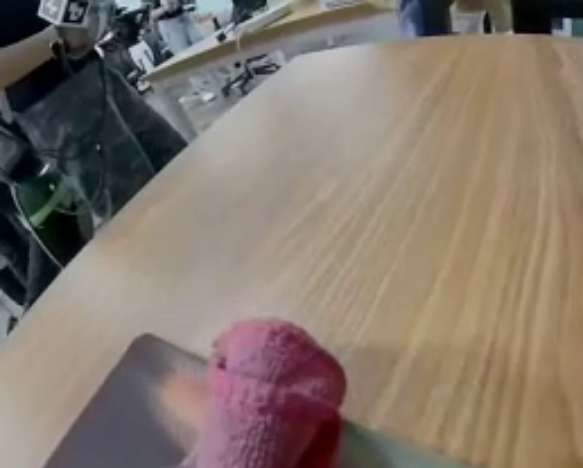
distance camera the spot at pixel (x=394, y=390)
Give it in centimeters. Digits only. 11.5
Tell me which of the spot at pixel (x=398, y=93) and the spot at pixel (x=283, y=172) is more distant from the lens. spot at pixel (x=398, y=93)
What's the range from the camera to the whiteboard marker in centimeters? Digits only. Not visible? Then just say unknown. unknown
